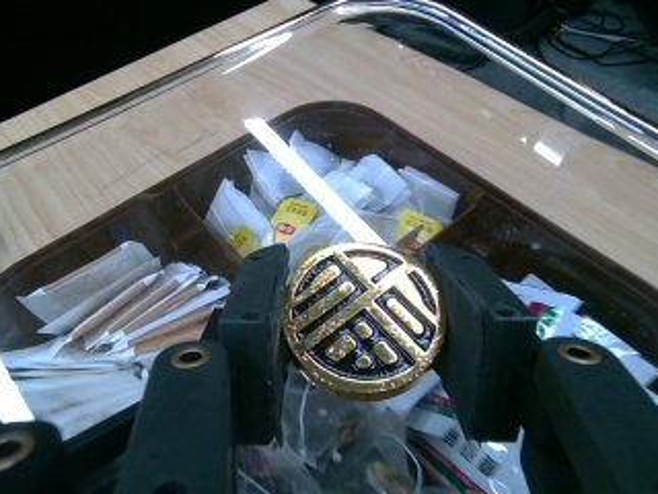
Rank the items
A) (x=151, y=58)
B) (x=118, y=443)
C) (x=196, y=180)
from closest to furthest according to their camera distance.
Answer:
(x=118, y=443), (x=196, y=180), (x=151, y=58)

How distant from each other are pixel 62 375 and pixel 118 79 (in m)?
0.34

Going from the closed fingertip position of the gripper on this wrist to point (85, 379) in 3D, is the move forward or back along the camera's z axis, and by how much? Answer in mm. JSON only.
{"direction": "forward", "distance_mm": 82}

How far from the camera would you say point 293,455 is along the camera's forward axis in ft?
0.57

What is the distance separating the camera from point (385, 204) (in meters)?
0.26

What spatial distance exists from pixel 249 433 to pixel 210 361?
0.02 meters

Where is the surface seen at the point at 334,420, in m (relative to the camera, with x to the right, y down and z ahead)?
(0.002, 0.069, 0.176)

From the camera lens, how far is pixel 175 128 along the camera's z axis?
0.38 metres

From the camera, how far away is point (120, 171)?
1.157ft

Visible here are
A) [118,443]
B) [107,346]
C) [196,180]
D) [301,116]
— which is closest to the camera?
[118,443]

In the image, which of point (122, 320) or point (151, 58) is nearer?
point (122, 320)

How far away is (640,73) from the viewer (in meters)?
1.51

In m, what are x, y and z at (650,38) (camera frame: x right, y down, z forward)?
(1.140, -0.740, 1.604)

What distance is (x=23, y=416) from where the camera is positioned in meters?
0.18

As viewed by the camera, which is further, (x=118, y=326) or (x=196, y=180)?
(x=196, y=180)

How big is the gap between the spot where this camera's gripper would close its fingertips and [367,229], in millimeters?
129

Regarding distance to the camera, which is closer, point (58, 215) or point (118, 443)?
point (118, 443)

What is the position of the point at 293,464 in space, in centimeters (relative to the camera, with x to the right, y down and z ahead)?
(-1.4, 8.4, 17.2)

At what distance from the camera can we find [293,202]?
0.26m

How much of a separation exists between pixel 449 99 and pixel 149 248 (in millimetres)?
279

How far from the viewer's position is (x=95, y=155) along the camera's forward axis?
1.203 feet

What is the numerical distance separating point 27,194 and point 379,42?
0.35m

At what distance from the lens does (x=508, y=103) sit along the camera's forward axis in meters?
0.38

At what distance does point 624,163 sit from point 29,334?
1.321 feet

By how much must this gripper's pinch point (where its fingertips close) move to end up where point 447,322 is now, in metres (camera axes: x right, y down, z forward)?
(0.017, 0.006, -0.026)

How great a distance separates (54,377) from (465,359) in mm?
195

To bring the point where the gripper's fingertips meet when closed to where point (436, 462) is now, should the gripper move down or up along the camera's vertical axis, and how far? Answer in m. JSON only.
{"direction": "down", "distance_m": 0.076}
